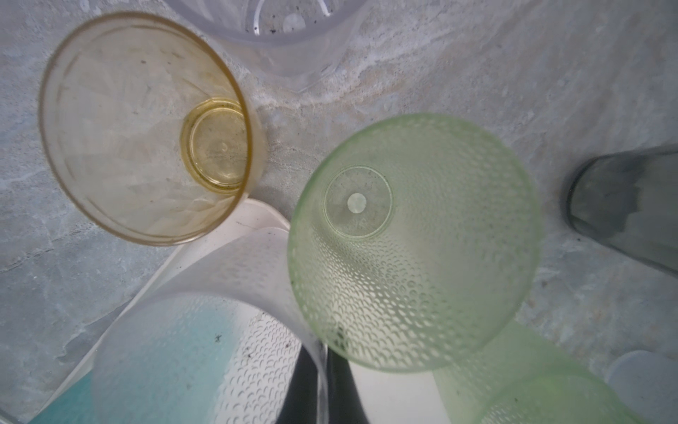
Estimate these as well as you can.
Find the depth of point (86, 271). Roughly 17.6 cm.
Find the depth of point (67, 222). Roughly 16.8 cm.
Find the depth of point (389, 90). Roughly 15.5 cm.
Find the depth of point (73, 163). Roughly 8.9 cm.
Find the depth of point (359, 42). Roughly 14.9 cm.
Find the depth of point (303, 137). Roughly 15.9 cm.
